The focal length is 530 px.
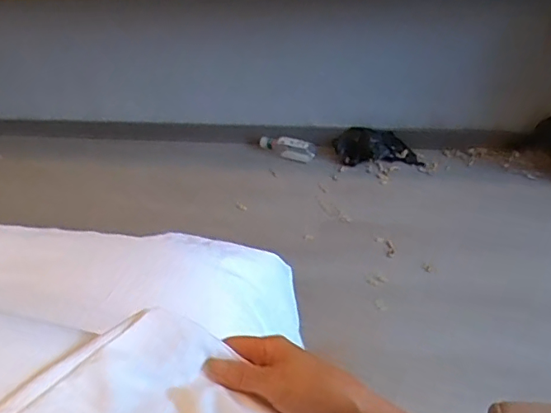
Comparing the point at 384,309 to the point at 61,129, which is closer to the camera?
the point at 384,309

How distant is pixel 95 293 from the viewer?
605 millimetres

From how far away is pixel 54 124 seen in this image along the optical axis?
1984 millimetres

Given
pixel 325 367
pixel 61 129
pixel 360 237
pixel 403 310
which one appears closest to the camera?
pixel 325 367

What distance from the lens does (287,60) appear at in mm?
1532

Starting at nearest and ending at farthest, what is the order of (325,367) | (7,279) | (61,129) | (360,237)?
(325,367) < (7,279) < (360,237) < (61,129)

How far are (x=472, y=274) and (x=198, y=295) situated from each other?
0.92 m

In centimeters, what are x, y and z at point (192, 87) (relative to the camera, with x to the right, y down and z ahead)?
(-26.8, -38.4, 172.3)

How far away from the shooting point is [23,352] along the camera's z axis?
1.356ft

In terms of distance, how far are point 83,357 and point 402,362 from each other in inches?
39.88

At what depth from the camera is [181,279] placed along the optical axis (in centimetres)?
64.4

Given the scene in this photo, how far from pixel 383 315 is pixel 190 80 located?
940 mm

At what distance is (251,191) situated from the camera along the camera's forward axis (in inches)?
65.65

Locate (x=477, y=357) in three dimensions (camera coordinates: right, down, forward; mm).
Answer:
(457, 342, 1212)

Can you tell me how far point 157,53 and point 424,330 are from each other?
1081 millimetres

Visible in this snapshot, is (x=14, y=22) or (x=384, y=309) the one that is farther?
(x=14, y=22)

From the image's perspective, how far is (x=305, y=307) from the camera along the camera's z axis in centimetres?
131.2

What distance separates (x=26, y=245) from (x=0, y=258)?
0.04 meters

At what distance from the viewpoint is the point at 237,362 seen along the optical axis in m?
0.44

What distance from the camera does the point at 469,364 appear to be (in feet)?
4.01

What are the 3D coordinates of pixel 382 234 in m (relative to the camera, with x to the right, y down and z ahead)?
(0.298, 0.078, 1.494)

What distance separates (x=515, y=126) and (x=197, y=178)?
1121 mm

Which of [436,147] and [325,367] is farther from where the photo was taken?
[436,147]
